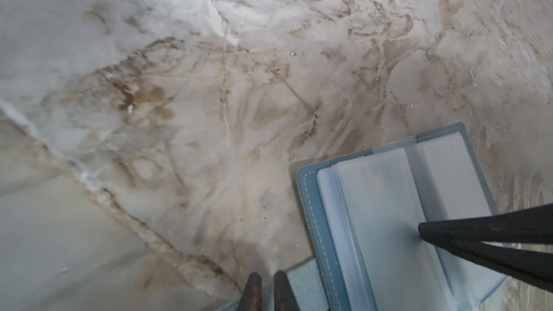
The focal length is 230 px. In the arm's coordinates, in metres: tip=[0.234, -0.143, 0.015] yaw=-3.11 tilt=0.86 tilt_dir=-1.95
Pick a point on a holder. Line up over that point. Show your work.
Holder: pixel (309, 195)
Where the gripper would land: (260, 281)
Error right in the image ≈ 0.023 m
Error up in the image ≈ 0.034 m
Image right, in the arm's axes = (cos(yaw), sin(yaw)) = (cos(-3.11), sin(-3.11)) = (-1.000, -0.032)
Image up, in the arm's axes = (-sin(yaw), cos(yaw)) = (0.032, -1.000)
Move = error right × image right + error up × image up = 0.023 × (-1.000, -0.032) + 0.034 × (0.032, -1.000) = (-0.022, -0.035) m
Goal = tip + move = (0.234, -0.143) + (-0.022, -0.035) = (0.212, -0.178) m
Length of the move = √((-0.022)² + (-0.035)²) = 0.041 m
Lined up already (within 0.02 m)? 0.041 ≥ 0.02, so no
